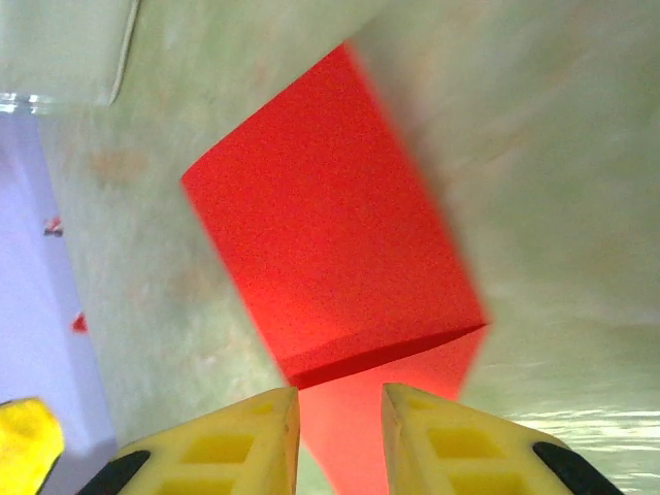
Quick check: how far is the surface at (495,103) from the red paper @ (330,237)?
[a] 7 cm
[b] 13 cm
[a]

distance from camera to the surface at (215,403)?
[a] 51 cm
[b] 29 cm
[b]

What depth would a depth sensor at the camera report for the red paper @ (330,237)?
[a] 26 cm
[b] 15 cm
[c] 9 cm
[b]

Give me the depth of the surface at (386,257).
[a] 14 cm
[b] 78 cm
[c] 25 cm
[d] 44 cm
[a]

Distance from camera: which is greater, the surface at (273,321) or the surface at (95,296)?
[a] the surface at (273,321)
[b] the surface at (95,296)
[b]

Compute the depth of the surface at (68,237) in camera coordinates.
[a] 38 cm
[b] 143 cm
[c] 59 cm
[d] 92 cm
[c]

